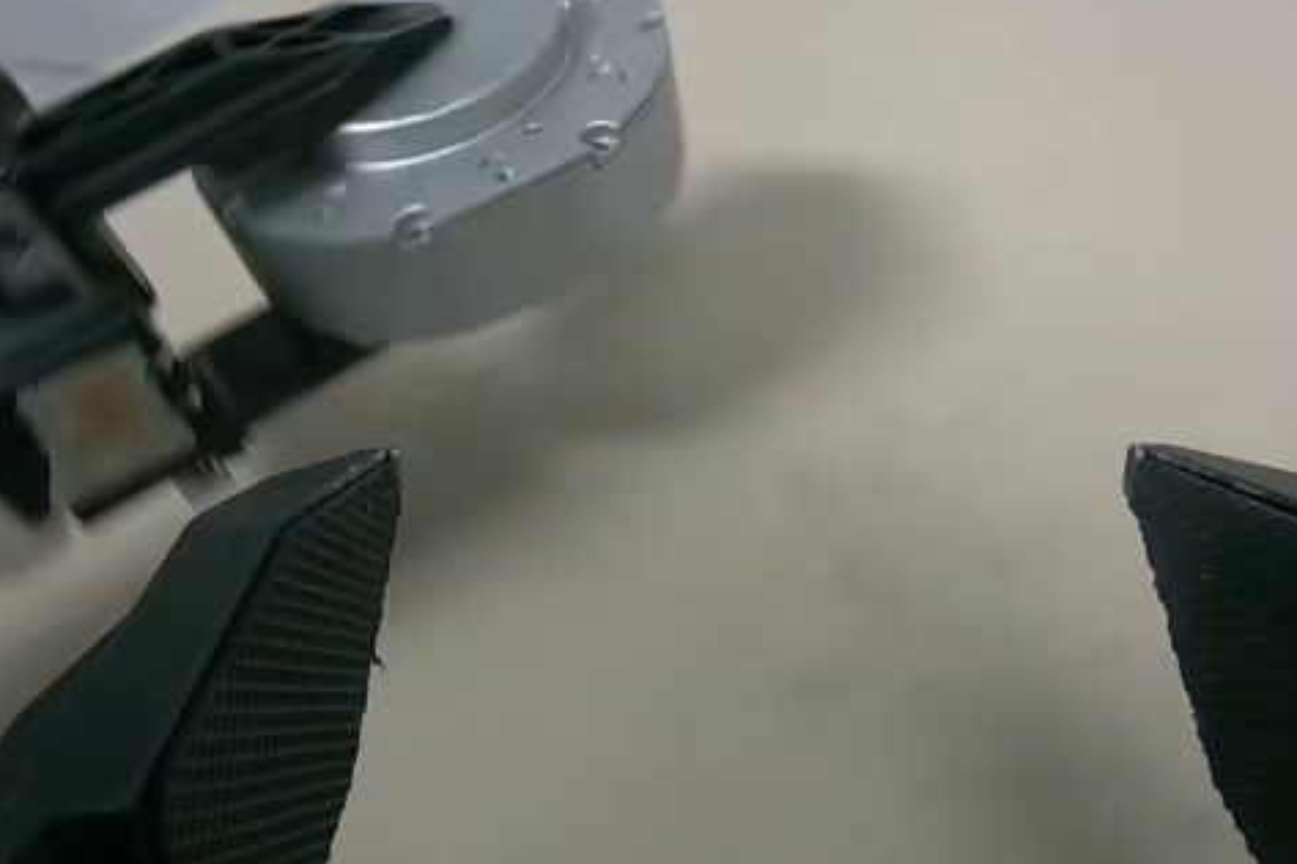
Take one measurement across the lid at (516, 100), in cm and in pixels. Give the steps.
Actual size ≈ 8.5 cm
Endpoints: (254, 276), (662, 4)
Apparent size = √((662 - 254)² + (276 - 4)²) = 490 px
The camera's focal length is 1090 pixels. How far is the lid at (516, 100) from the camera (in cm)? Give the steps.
Depth = focal length × actual size / apparent size = 1090 × 8.5 / 490 = 18.9 cm
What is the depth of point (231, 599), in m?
0.07
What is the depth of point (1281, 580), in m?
0.08
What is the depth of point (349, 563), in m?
0.09
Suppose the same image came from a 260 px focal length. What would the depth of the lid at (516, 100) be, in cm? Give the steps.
Depth = focal length × actual size / apparent size = 260 × 8.5 / 490 = 4.5 cm
